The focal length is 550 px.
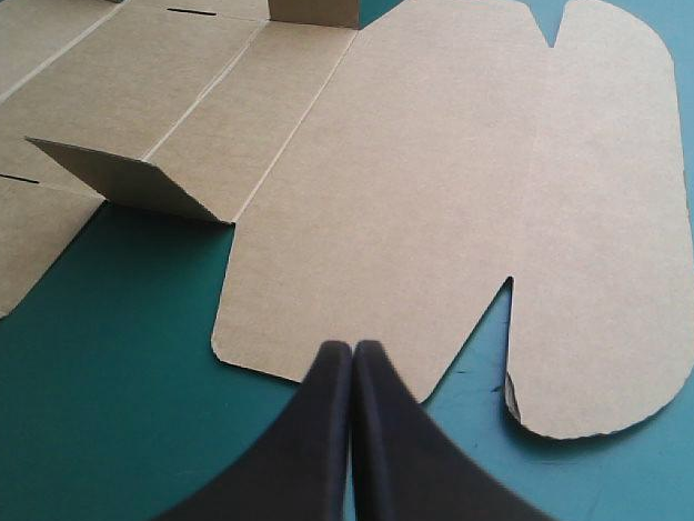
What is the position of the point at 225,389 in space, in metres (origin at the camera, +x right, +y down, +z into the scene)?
(-0.063, 0.067, 0.289)

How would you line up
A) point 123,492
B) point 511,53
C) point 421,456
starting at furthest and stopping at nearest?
point 511,53, point 123,492, point 421,456

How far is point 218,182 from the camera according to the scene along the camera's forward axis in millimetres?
387

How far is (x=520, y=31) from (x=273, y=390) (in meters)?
0.401

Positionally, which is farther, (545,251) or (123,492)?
(545,251)

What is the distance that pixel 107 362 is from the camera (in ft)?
0.988

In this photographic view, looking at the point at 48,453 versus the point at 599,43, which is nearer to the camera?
the point at 48,453

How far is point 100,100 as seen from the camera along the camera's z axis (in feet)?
1.486

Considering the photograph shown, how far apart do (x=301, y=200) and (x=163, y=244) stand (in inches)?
3.71

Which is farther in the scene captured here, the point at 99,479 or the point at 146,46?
the point at 146,46

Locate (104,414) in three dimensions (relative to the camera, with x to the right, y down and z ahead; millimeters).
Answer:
(-122, 77, 282)

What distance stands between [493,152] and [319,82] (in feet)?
0.536

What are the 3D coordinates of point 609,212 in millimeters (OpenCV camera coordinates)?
(169, -31, 356)

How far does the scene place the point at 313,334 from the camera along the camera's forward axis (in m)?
0.305

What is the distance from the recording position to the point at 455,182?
0.379 m

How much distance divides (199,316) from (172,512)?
10.43 inches

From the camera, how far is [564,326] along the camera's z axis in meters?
0.304

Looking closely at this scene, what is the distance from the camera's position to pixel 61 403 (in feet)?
0.941

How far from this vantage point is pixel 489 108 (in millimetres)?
431

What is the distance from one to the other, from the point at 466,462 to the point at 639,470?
22.4 centimetres

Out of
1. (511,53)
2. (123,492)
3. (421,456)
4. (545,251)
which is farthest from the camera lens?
(511,53)

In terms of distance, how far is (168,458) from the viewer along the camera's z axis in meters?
0.267

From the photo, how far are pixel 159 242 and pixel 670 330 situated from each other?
0.998ft
